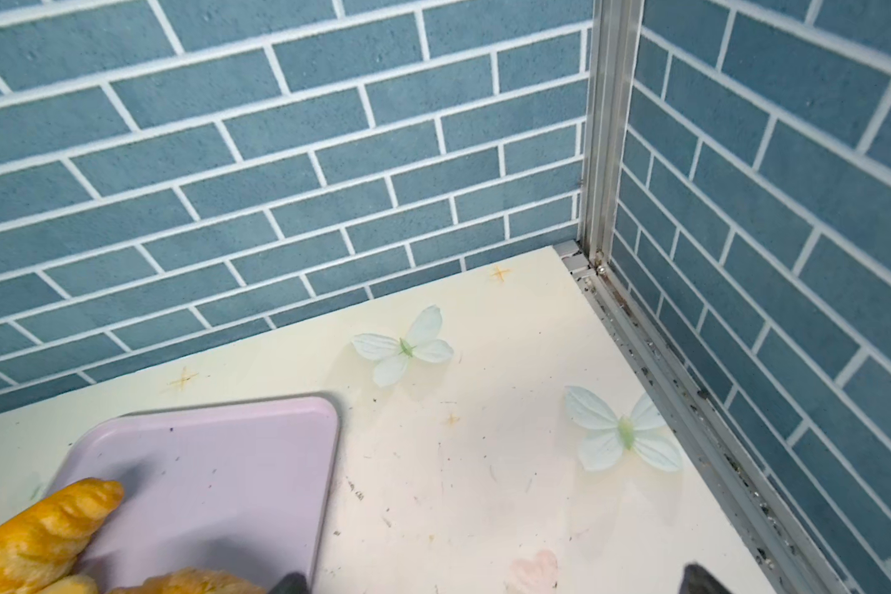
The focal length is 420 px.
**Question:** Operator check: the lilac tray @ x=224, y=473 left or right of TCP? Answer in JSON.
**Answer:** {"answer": "left"}

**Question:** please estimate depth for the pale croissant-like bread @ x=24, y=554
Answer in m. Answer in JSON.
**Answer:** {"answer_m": 0.311}

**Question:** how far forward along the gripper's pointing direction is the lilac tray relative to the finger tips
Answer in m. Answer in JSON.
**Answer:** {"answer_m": 0.244}

